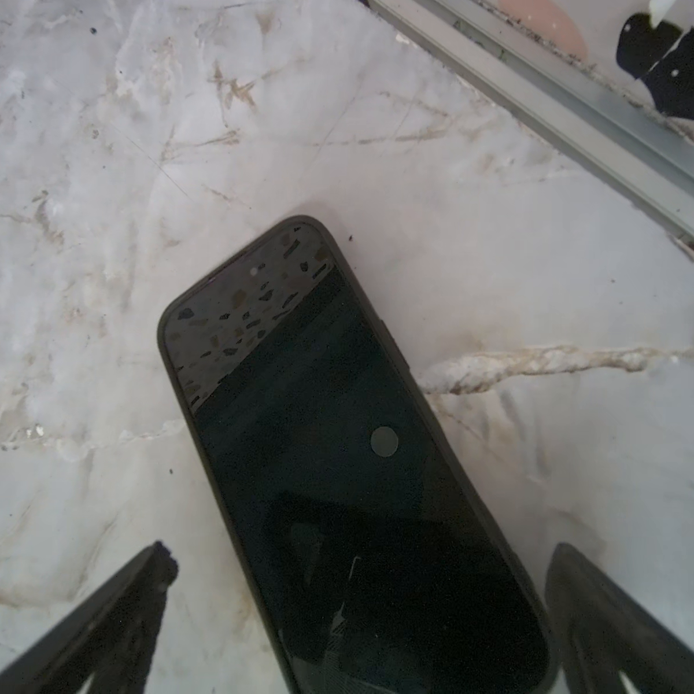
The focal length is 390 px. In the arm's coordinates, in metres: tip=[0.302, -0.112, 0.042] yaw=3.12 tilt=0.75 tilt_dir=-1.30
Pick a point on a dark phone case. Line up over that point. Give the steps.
Dark phone case: pixel (380, 331)
Spot straight below the gripper: (372, 545)
Error right in the picture ≈ 0.004 m
Error up in the picture ≈ 0.060 m
Picture right, in the arm's axes = (cos(yaw), sin(yaw)) = (cos(3.12), sin(3.12)) = (-1.000, 0.022)
Picture up, in the arm's axes = (-sin(yaw), cos(yaw)) = (-0.022, -1.000)
Move = error right · picture right + error up · picture up = 0.004 · (-1.000, 0.022) + 0.060 · (-0.022, -1.000) = (-0.005, -0.060) m
New position = tip + move = (0.302, -0.112) + (-0.005, -0.060) = (0.297, -0.172) m
Length of the move = √((-0.005)² + (-0.060)²) = 0.060 m
Lined up already (within 0.02 m)? 0.060 ≥ 0.02, so no
